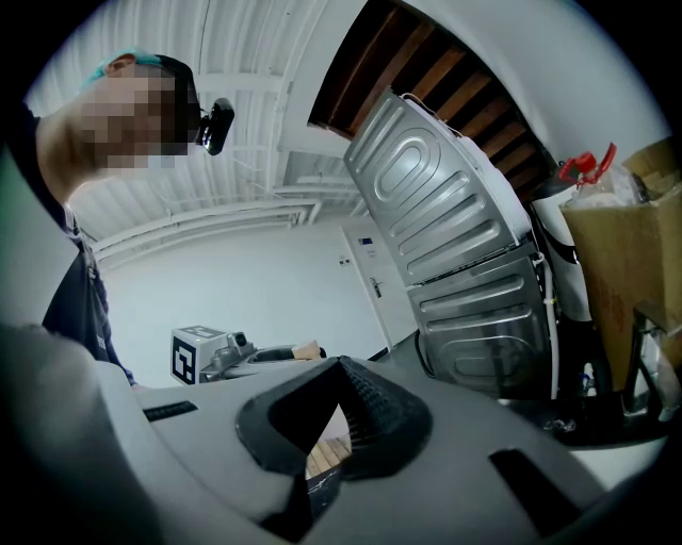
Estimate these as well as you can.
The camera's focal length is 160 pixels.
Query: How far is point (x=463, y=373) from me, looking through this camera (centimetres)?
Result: Roughly 52 centimeters.
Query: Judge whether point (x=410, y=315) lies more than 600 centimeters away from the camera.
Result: nope
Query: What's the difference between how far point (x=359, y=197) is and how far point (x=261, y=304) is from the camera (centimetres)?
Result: 70 centimeters more distance.
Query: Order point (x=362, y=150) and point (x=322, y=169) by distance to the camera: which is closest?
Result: Point (x=362, y=150), by the look of it.
